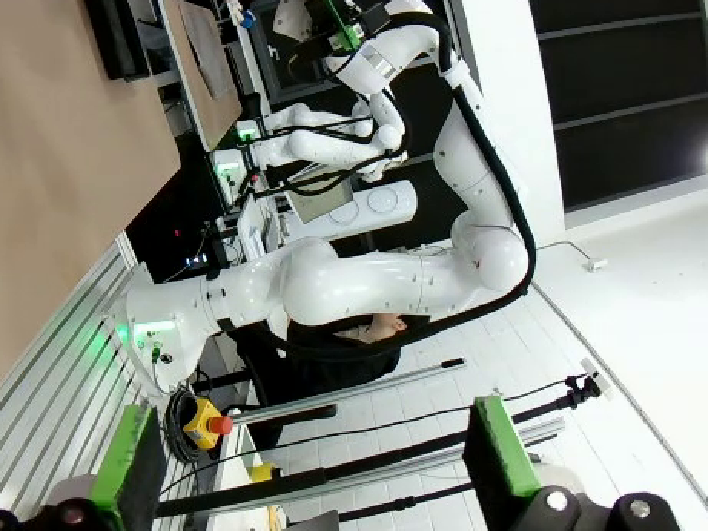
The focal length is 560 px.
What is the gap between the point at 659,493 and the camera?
93.78 inches

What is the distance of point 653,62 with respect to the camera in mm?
4712

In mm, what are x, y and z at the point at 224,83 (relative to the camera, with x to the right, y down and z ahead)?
(-605, -864, 2493)

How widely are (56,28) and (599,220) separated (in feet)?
17.705

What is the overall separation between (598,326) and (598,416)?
3.101ft

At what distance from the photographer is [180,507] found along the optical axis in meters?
0.688

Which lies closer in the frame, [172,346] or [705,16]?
[172,346]

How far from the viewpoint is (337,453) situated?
10.944ft

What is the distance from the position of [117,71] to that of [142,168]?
0.158 m

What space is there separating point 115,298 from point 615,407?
301.0 cm

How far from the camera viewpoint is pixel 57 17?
596mm

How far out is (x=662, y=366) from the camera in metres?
3.183

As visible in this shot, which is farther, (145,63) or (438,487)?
(438,487)

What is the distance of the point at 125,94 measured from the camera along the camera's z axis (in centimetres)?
80.8

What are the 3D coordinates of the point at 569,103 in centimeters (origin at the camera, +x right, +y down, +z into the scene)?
(203.9, -150.9, 483.2)

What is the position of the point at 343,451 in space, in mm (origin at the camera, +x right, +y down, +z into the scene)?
(-58, 1166, 3348)

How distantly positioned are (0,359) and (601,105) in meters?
5.469

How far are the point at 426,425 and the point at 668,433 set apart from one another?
1.504 metres

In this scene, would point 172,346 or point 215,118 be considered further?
point 215,118

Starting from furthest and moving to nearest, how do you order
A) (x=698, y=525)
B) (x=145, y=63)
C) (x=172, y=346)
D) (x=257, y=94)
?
1. (x=257, y=94)
2. (x=698, y=525)
3. (x=172, y=346)
4. (x=145, y=63)

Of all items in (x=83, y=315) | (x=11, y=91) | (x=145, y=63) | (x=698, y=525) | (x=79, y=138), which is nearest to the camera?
(x=11, y=91)

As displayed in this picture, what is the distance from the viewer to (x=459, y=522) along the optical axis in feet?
8.521

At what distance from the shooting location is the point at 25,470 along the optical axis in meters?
0.539
